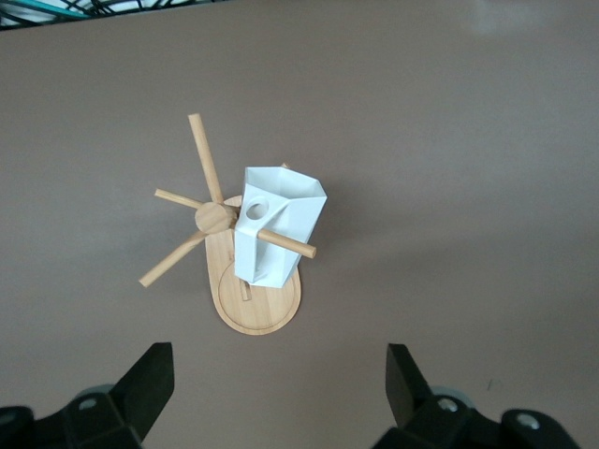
distance camera to the rack seen at (256, 309) ... 568 mm
viewer distance to the point at (565, 399) ... 621 mm
the cup seen at (276, 230) z distance from camera ... 322 mm
the point at (546, 67) distance from lens ... 595 mm
the cup seen at (276, 230) / the point at (29, 108) distance ... 481 mm
the point at (27, 112) depth from viewpoint ... 540 mm
the point at (332, 410) observed depth ... 593 mm
depth to the point at (484, 175) ... 595 mm
